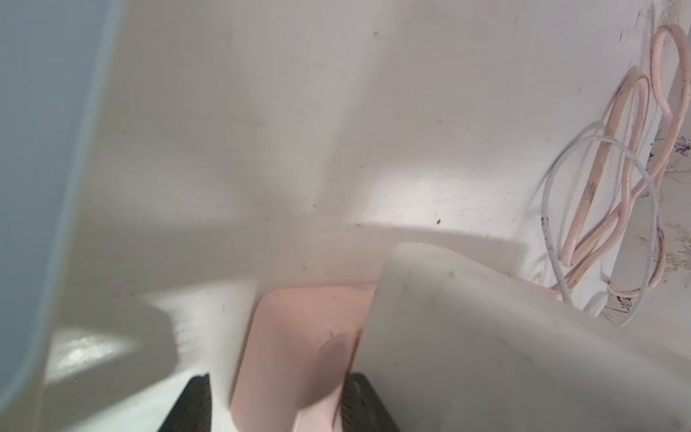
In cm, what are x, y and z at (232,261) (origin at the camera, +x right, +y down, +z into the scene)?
(-3.1, 1.1, 10.3)

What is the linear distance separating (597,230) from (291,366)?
42.7 centimetres

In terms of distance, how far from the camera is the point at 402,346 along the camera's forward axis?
0.295 ft

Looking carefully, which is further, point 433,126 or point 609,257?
point 609,257

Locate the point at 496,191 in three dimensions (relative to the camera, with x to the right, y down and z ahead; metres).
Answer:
(0.078, -0.013, 0.223)

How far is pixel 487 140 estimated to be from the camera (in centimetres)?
19.8

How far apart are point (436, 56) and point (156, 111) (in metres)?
0.11

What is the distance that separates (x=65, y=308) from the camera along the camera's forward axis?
0.07 meters

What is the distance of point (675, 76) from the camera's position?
0.55 metres

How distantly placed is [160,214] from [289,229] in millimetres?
41

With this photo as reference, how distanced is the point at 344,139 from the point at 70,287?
0.08 meters

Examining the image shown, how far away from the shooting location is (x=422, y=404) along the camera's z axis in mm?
86

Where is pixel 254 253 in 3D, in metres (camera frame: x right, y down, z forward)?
(-0.026, 0.010, 0.108)

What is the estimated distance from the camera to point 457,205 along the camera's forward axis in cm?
19.4

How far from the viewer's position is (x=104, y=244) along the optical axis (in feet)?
0.25

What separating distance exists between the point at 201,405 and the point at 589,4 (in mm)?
288

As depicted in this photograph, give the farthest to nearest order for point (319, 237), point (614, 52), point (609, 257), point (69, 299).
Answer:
point (609, 257)
point (614, 52)
point (319, 237)
point (69, 299)

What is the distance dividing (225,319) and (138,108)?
0.06 metres

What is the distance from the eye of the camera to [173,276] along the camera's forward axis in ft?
0.30

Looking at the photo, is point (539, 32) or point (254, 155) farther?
point (539, 32)

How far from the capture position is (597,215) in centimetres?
42.7

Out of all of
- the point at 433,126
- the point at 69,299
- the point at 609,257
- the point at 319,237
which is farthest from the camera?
the point at 609,257

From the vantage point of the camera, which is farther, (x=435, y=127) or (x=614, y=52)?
(x=614, y=52)
